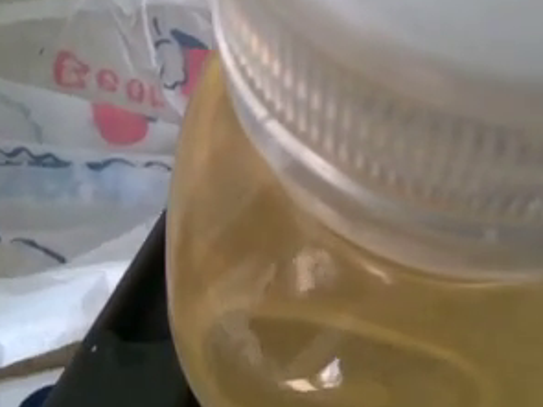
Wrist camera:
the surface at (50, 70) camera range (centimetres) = 27.2
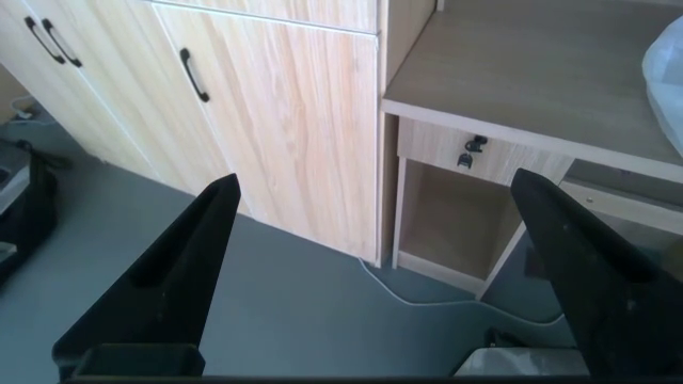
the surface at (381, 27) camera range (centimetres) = 51.4
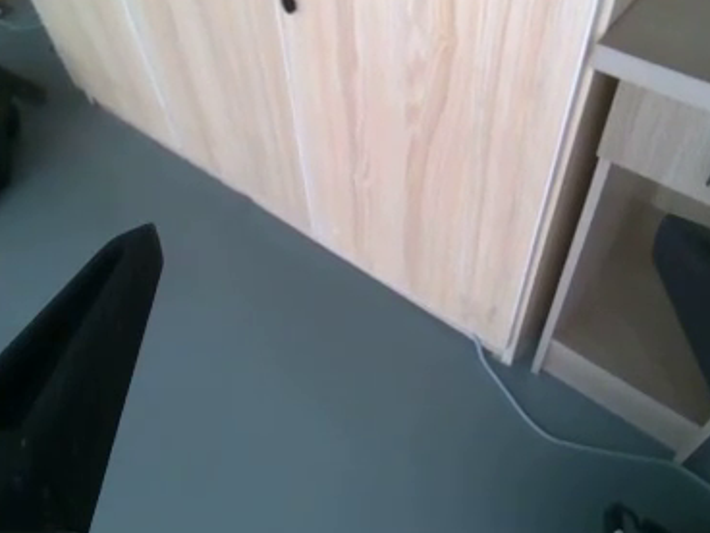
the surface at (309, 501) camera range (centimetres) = 100.5
